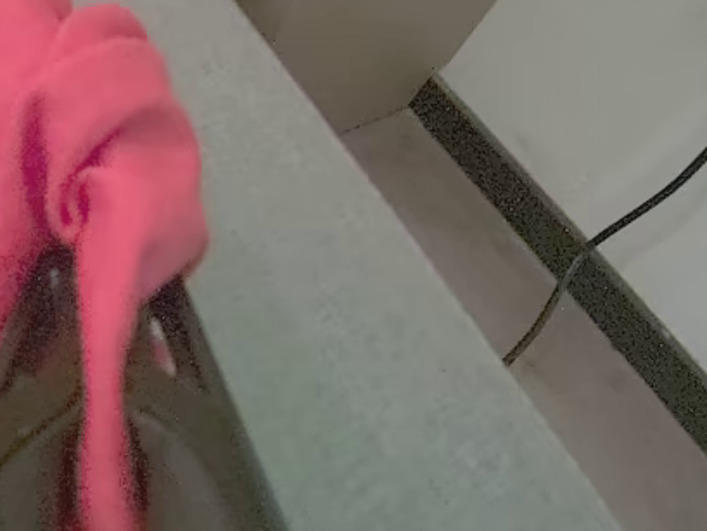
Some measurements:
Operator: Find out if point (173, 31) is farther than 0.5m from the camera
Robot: no
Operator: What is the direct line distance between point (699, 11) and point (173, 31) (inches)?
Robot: 19.2
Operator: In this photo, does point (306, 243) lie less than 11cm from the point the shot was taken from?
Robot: no
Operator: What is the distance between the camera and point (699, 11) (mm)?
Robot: 632
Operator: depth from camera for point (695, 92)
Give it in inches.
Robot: 25.9
